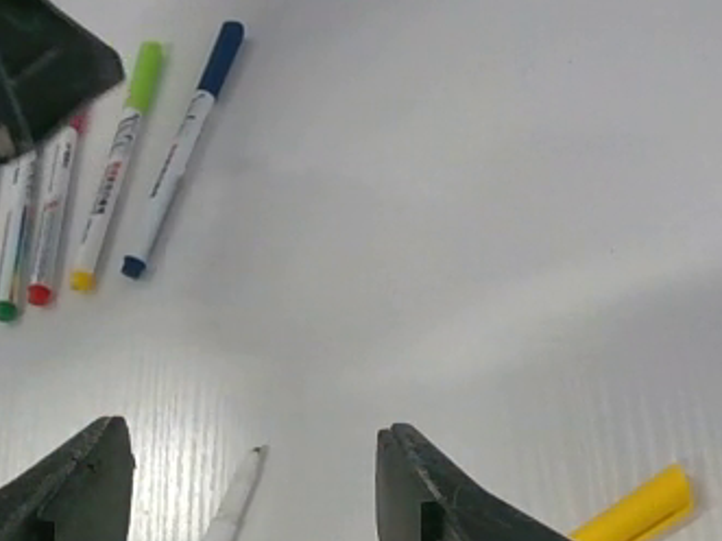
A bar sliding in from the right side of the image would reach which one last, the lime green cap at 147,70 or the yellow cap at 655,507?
the lime green cap

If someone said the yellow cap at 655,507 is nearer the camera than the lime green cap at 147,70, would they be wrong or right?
right

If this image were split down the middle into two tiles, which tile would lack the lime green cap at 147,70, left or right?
right

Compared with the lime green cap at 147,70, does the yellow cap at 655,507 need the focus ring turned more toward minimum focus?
yes

